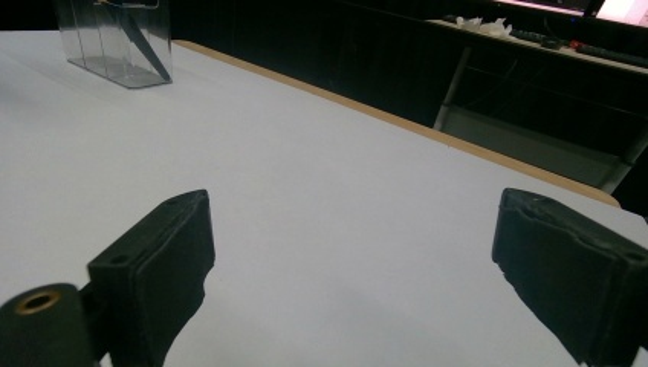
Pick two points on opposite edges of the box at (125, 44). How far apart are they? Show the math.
Actual size ≈ 13.3 cm
Endpoints: (63, 44), (170, 44)
Apparent size = 170 - 63 = 107 px
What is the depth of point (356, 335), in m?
0.167
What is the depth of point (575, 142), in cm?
148.2
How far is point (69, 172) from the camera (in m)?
0.233
